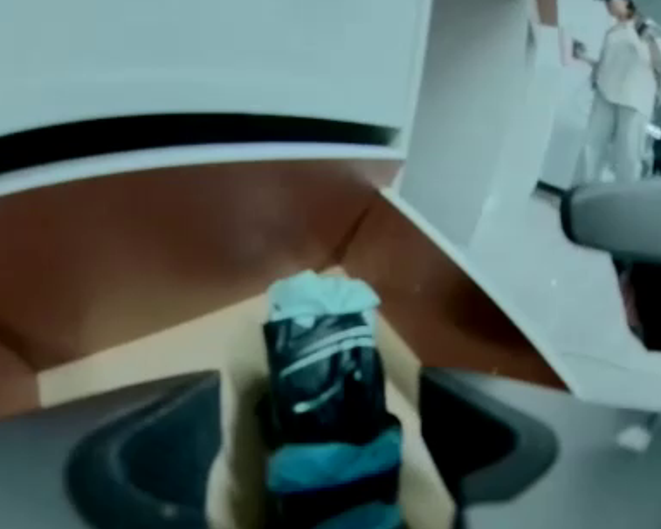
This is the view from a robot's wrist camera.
Prompt: Which is farther out, the point at (350, 45) or the point at (238, 74)?
Options: the point at (238, 74) | the point at (350, 45)
Response: the point at (350, 45)

Prompt: For the point at (453, 21) and the point at (324, 259), which is farther from the camera?
Options: the point at (324, 259) | the point at (453, 21)
Response: the point at (453, 21)

Prompt: What's the camera depth reading for the point at (202, 214)?
Options: 243 mm | 111 mm
Response: 111 mm

Prompt: does the point at (376, 111) sit further than 79 mm away from the lens
Options: Yes | No
Response: Yes

